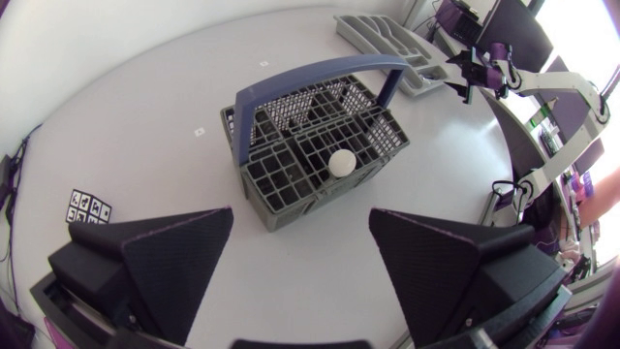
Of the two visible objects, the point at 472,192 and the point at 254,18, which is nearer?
the point at 472,192

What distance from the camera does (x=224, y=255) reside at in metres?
0.282

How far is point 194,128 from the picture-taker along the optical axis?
1.227ft

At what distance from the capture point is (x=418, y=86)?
1.754ft

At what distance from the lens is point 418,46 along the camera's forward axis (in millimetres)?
641

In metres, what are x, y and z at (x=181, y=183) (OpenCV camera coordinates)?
(-0.195, 0.042, 0.321)

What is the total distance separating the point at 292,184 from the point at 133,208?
0.282 meters

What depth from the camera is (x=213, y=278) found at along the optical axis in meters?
0.262

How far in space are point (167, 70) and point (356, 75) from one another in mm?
479

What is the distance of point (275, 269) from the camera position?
286 millimetres

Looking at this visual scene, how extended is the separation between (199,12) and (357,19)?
1.649 ft

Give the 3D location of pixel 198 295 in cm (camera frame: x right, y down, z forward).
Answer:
(-4.0, 5.4, 6.7)

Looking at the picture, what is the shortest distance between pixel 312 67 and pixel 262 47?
42.3cm

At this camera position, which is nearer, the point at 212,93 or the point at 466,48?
the point at 212,93

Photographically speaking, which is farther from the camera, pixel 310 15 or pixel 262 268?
pixel 310 15

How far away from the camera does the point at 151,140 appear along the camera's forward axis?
1.137 ft

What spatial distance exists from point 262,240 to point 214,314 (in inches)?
5.40

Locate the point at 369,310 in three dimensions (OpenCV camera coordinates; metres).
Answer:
(0.107, 0.238, 0.271)

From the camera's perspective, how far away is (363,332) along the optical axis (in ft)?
0.827

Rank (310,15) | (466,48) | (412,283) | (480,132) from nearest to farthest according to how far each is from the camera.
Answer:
1. (412,283)
2. (480,132)
3. (310,15)
4. (466,48)

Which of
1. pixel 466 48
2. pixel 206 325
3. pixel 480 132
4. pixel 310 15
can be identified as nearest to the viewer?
pixel 206 325

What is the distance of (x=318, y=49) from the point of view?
0.557 metres

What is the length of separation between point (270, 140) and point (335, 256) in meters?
0.201
